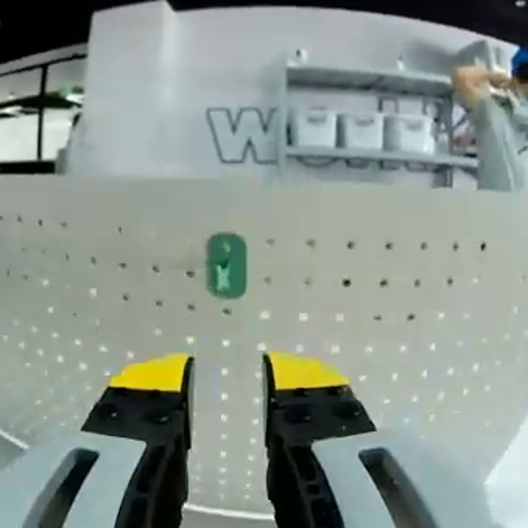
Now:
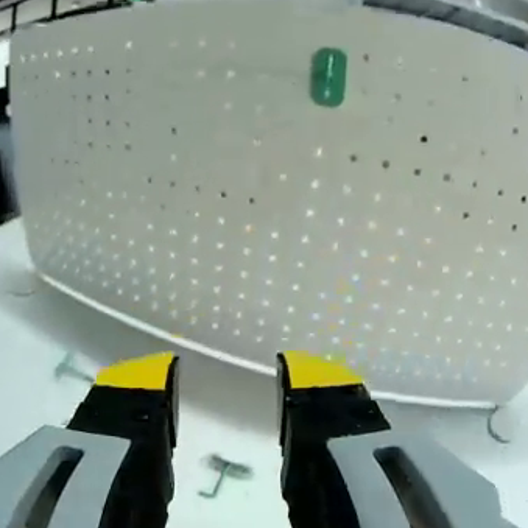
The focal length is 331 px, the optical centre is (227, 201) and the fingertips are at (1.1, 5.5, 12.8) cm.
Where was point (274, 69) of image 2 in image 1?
[175, 259]
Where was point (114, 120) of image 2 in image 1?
[28, 297]
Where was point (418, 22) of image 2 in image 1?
[320, 189]
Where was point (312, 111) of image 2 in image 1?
[214, 302]
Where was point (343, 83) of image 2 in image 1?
[244, 274]
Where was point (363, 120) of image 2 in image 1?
[271, 309]
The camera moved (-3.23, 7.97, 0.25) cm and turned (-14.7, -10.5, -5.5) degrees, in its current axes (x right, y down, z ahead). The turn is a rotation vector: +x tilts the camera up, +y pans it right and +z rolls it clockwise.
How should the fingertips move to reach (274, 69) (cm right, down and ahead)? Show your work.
Same point in image 1: (175, 259)
Lens distortion: too large to triangulate
Depth by eye ≈ 23.4 cm
Right of the camera ≈ 3.6 cm
Down from the camera ≈ -10.0 cm
Offset = (right, down, depth) - fingertips = (3.6, -10.0, 23.4) - (1.1, 5.5, 12.8) = (2.5, -15.5, 10.6) cm
Would closing now pinch that exact spot? no
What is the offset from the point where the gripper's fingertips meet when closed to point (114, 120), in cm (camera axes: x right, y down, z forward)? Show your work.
Same point in image 1: (28, 297)
Lens distortion: too large to triangulate
Depth by eye ≈ 30.4 cm
Right of the camera ≈ -11.0 cm
Down from the camera ≈ -7.9 cm
Offset = (right, down, depth) - fingertips = (-11.0, -7.9, 30.4) - (1.1, 5.5, 12.8) = (-12.1, -13.4, 17.6) cm
Would closing now pinch that exact spot? no
